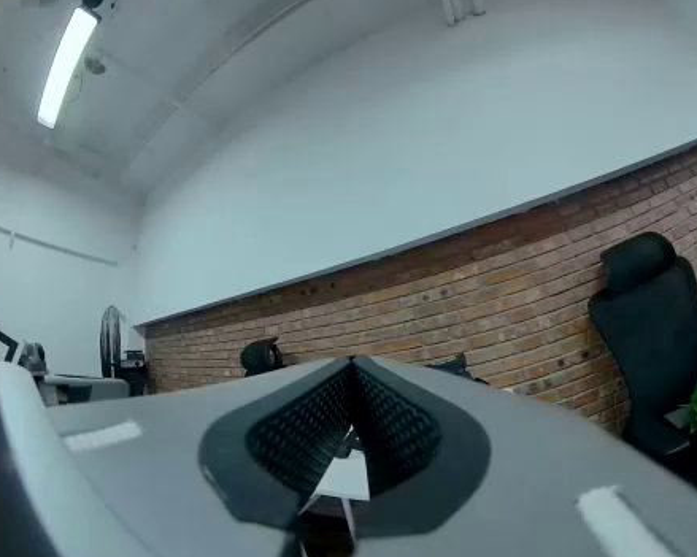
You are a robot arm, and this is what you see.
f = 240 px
(1) i need the depth for the surface at (x=458, y=300)
Solution: 96.6 centimetres
(2) So how far away from us is the surface at (x=419, y=156) in this picture?
Solution: 95.7 centimetres
(3) Which one is deeper in the image, the surface at (x=189, y=321) or the surface at (x=405, y=302)?
Solution: The surface at (x=189, y=321)
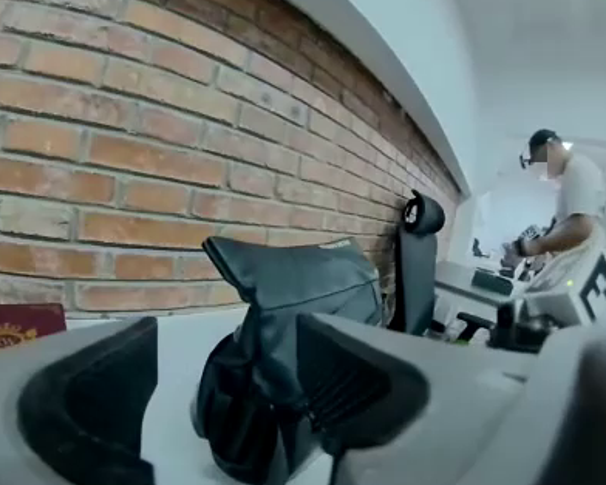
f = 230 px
(4) i need the depth for the surface at (x=427, y=328)
Solution: 110.1 centimetres
(5) So how far away from us is the surface at (x=170, y=172) in this picture?
Solution: 31.7 centimetres
(6) Which one is deeper in the image, the surface at (x=34, y=121) or the surface at (x=320, y=44)?
Solution: The surface at (x=320, y=44)
